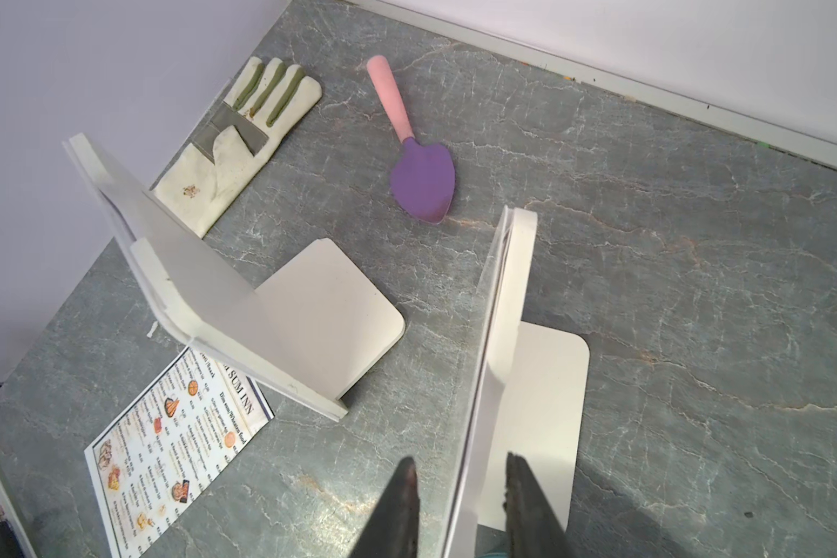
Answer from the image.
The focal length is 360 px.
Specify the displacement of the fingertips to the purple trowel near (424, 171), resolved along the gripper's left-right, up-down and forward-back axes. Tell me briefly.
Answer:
1.5 in to the left, 0.2 in up and 13.0 in forward, relative to the hand.
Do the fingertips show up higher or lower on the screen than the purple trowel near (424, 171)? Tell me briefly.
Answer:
The fingertips are lower in the frame.
